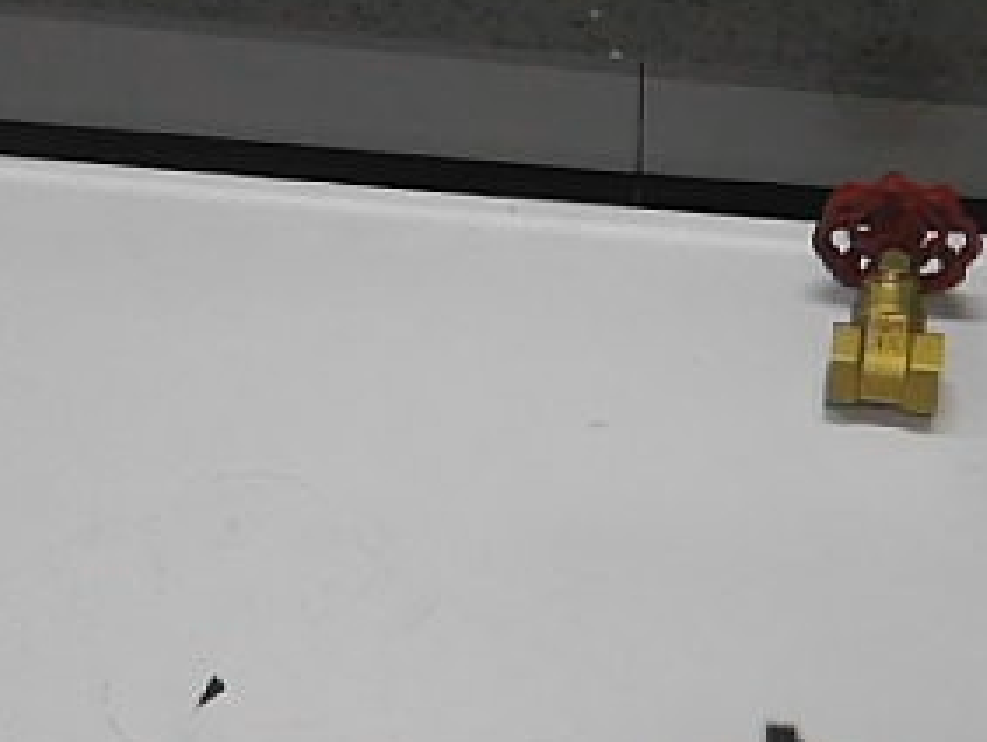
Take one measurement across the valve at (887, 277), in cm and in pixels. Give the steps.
Real size: about 7.1 cm
Edge pixels: (851, 402), (914, 184)
Apparent size = sqrt((914 - 851)^2 + (402 - 184)^2) = 227 px
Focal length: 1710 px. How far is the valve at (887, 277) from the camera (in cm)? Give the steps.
Distance = focal length * real size / apparent size = 1710 * 7.1 / 227 = 53.5 cm
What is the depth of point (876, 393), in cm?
50.8
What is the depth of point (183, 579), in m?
0.45
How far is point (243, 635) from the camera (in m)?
0.44
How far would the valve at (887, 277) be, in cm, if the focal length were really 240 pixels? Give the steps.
Distance = focal length * real size / apparent size = 240 * 7.1 / 227 = 7.5 cm
